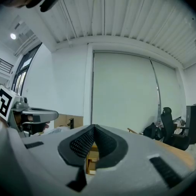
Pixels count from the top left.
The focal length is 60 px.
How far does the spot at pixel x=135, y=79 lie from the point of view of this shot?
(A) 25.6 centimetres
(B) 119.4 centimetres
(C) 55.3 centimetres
B
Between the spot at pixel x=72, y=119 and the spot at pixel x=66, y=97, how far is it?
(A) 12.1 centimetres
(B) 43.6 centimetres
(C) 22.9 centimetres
B
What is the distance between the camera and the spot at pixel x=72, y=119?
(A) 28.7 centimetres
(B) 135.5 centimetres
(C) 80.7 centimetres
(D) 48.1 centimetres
C
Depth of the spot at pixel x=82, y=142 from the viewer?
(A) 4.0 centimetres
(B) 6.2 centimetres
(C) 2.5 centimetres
B
